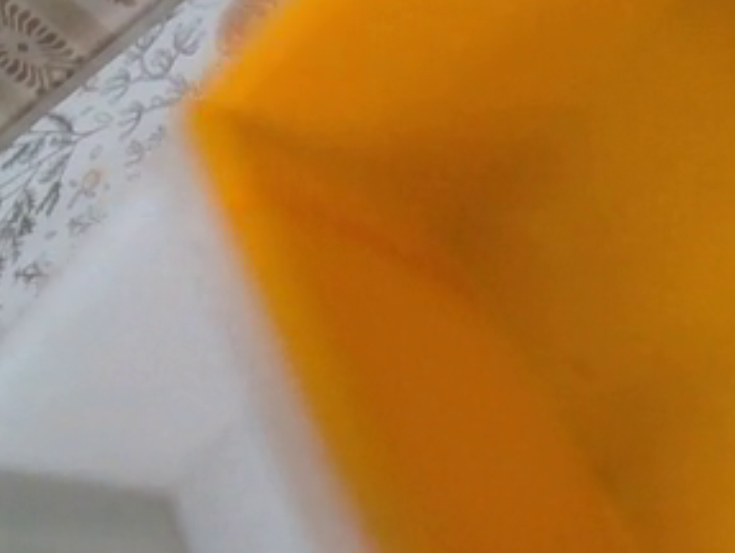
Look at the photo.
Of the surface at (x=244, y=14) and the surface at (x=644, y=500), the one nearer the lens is the surface at (x=644, y=500).
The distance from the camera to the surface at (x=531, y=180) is 30.3 cm.
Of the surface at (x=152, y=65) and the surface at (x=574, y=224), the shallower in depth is the surface at (x=574, y=224).
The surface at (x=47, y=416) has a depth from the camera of 26.1 cm.
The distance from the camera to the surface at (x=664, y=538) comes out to 24.6 cm.
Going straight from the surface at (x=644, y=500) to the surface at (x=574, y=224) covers 8.4 cm.
